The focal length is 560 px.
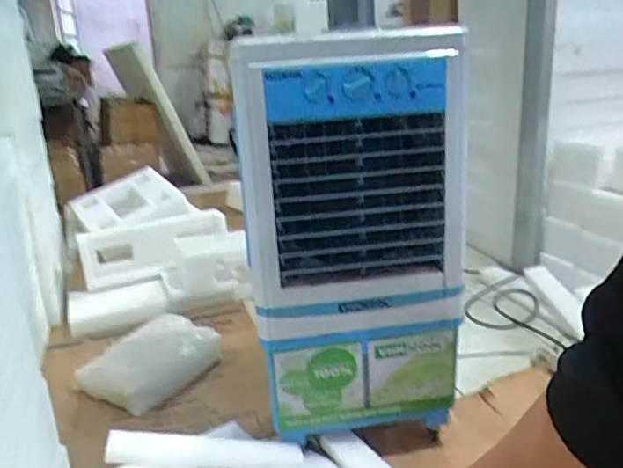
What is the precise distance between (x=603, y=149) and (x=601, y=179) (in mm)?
108

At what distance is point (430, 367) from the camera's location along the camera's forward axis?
1305 millimetres

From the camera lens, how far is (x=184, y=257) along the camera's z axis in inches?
92.80

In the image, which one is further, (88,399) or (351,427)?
(88,399)

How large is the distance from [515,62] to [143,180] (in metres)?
1.80

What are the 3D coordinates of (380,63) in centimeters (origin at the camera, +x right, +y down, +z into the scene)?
(13.0, -32.1, 106.1)

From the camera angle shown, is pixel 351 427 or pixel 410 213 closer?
pixel 410 213

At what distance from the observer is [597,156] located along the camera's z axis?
2039mm

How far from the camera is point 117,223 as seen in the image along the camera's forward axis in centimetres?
256.0

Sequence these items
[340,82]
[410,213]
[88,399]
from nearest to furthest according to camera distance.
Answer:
[340,82] < [410,213] < [88,399]

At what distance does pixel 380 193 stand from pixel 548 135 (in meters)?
1.26

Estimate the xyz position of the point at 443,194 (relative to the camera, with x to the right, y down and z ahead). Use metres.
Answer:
(0.276, -0.082, 1.185)

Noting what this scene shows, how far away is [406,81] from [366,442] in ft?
2.74

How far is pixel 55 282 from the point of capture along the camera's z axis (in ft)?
7.10

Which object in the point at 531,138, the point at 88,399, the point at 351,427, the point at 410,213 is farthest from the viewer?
the point at 531,138

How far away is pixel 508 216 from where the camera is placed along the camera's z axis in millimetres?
2342

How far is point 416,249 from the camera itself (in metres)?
1.21

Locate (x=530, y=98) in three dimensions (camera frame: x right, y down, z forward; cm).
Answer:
(83.9, -51.8, 216.3)

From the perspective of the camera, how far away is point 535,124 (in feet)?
7.12

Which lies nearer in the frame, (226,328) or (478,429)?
(478,429)

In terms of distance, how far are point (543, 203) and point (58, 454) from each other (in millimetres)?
1827

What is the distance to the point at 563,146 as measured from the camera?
6.937 feet

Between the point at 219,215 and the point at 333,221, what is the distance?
133.6 cm
